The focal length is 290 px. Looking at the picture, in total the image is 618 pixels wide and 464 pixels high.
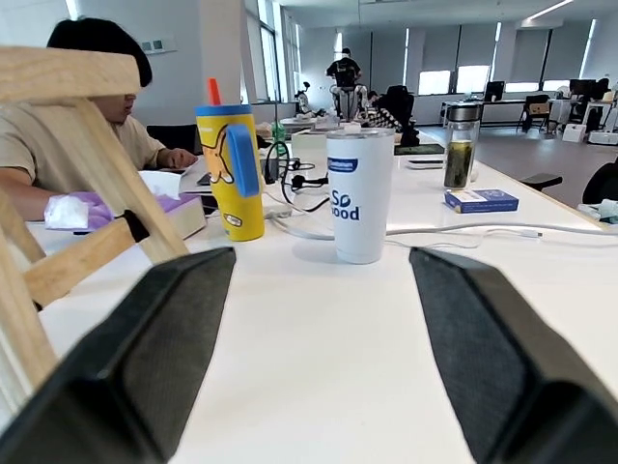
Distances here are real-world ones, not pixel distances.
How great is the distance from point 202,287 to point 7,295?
0.12 metres

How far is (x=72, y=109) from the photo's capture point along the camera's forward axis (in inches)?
8.13

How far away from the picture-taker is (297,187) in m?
0.75

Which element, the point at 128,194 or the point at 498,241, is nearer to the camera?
the point at 128,194

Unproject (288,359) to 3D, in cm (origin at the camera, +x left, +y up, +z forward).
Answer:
(2.2, -9.8, 25.5)

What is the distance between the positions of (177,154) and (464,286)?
1.16 metres

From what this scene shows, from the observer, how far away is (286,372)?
0.24 m

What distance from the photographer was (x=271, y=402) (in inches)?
8.56

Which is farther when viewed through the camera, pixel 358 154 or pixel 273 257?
pixel 273 257

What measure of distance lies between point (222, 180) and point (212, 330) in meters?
0.40

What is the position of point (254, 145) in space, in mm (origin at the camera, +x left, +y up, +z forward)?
(83, 144, 417)

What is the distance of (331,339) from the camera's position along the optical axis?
0.898 ft

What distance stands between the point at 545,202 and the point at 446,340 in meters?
0.66

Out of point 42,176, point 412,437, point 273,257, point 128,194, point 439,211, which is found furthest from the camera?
point 42,176

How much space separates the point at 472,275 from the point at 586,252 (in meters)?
0.47

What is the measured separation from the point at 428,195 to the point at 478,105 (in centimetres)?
19.5

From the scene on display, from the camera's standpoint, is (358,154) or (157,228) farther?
(358,154)

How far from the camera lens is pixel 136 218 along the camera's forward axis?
252 mm

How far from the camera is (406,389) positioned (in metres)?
0.22

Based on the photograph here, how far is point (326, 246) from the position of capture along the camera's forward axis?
45.6cm

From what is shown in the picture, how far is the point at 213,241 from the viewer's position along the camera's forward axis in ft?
1.64

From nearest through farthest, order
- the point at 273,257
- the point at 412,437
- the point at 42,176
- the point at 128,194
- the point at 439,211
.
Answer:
1. the point at 412,437
2. the point at 128,194
3. the point at 273,257
4. the point at 439,211
5. the point at 42,176

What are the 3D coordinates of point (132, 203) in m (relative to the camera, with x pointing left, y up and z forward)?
(0.152, 0.036, 0.248)
